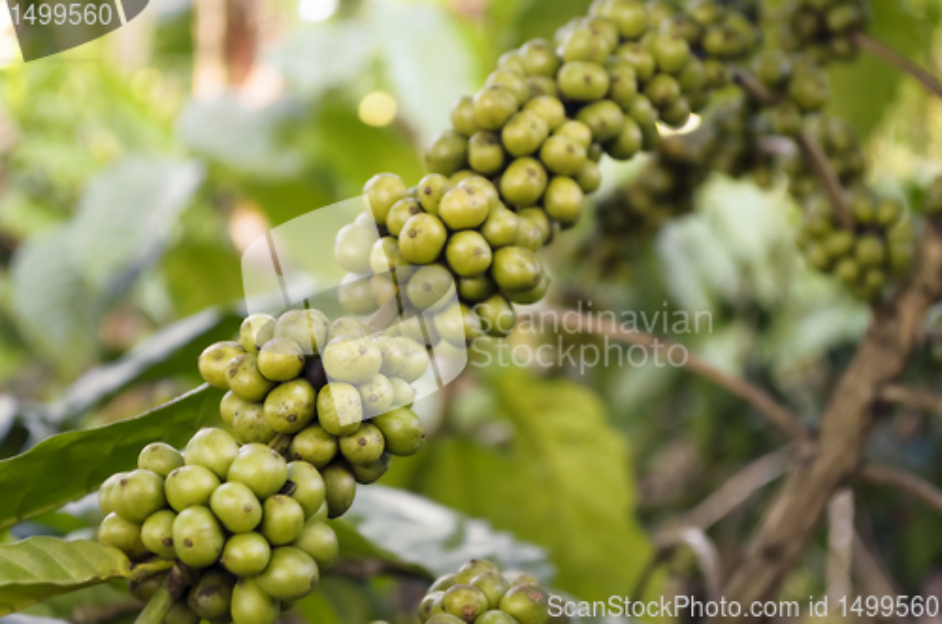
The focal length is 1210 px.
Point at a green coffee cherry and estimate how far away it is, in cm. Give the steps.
Location: (198, 538)
Edge pixels: (191, 508), (204, 566)
Span in the image = sqrt((204 - 191)^2 + (566 - 508)^2) = 59 px
Real span: about 1.3 cm
Distance = focal length * real span / span in the image = 1210 * 1.3 / 59 = 26.7 cm
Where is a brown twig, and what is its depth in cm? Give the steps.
Location: (665, 345)
Edge pixels: (522, 312), (805, 428)
Span in the image = sqrt((805 - 522)^2 + (428 - 312)^2) = 306 px
Real span: about 10.3 cm
Distance = focal length * real span / span in the image = 1210 * 10.3 / 306 = 40.7 cm
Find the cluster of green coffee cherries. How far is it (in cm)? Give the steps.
Location: (860, 242)
Edge pixels: (803, 221), (910, 259)
Span in the image = sqrt((910 - 803)^2 + (259 - 221)^2) = 114 px
Real span: about 3.7 cm
Distance = focal length * real span / span in the image = 1210 * 3.7 / 114 = 39.3 cm
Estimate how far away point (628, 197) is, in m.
0.462
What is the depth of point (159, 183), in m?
0.575
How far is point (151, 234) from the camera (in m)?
0.537
